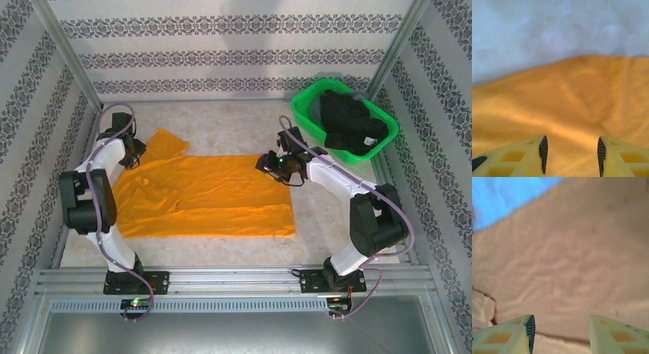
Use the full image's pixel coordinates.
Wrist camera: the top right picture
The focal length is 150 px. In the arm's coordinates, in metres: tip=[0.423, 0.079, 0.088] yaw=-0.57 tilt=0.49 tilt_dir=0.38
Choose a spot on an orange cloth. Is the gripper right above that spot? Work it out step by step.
Orange cloth: pixel (585, 92)
Where the gripper would land: (553, 116)
Error right in the picture ≈ 0.038 m
Error up in the picture ≈ 0.027 m
Picture right, in the arm's axes = (cos(yaw), sin(yaw)) = (cos(-0.57), sin(-0.57)) = (0.842, -0.540)
Picture up, in the arm's axes = (-sin(yaw), cos(yaw)) = (0.540, 0.842)
Move = error right · picture right + error up · picture up = 0.038 · (0.842, -0.540) + 0.027 · (0.540, 0.842) = (0.047, 0.002) m
New position = tip + move = (0.423, 0.079) + (0.047, 0.002) = (0.470, 0.081) m
Distance to move = √(0.047² + 0.002²) = 0.047 m
Lined up (within 0.02 m)? 0.047 ≥ 0.02, so no
